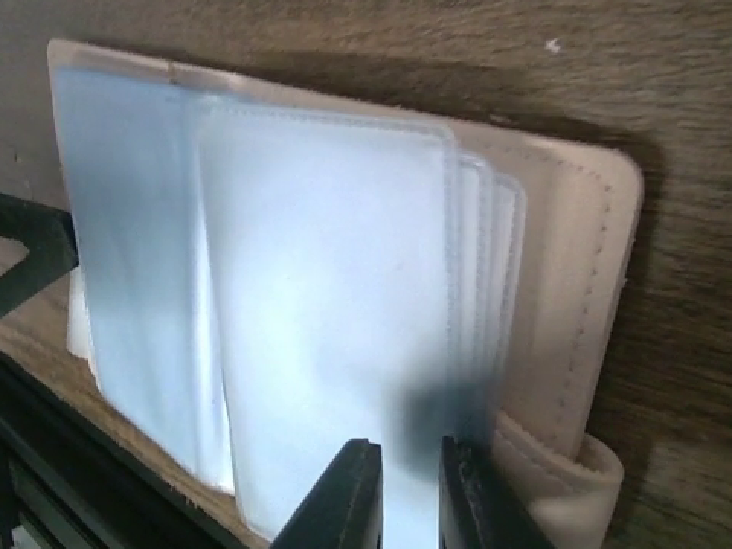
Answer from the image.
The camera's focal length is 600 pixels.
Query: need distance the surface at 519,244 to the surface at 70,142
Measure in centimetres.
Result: 12.4
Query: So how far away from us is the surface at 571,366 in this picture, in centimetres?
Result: 8.1
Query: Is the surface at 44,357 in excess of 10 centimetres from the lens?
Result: Yes
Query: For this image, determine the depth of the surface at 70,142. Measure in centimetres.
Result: 15.4
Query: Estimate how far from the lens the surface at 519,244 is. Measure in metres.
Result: 0.079
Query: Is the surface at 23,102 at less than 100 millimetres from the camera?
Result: No
